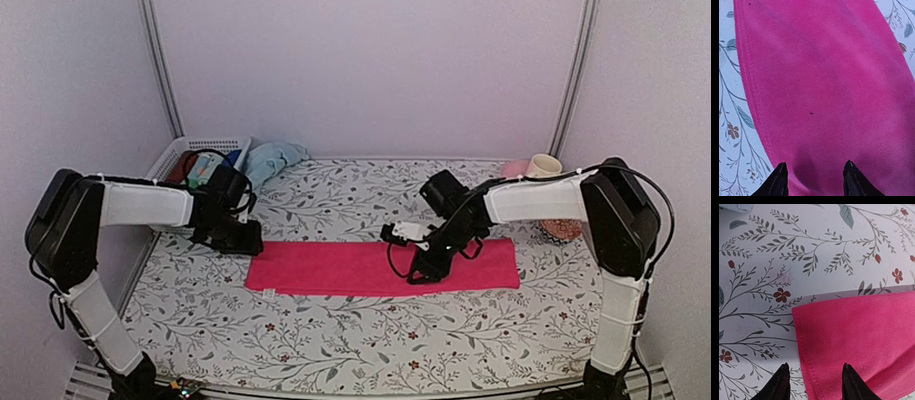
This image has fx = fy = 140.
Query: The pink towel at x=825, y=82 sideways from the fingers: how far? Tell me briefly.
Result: Approximately 0.9 cm to the right.
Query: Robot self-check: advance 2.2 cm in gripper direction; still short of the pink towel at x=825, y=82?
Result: Yes.
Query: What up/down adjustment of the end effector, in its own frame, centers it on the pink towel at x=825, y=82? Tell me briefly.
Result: 4.9 cm up in the wrist view.
